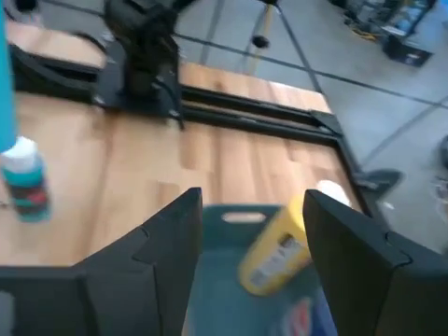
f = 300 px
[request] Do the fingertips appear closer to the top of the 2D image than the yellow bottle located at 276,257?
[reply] yes
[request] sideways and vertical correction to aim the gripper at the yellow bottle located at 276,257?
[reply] right: 32 mm, down: 117 mm
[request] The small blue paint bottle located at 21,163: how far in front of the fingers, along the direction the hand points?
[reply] about 146 mm
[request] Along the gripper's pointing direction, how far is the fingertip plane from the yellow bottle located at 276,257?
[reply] about 135 mm
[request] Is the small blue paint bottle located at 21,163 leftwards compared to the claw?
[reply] yes
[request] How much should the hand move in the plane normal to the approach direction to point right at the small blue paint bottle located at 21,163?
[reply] left: 189 mm, down: 30 mm
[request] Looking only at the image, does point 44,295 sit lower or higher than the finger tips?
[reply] lower
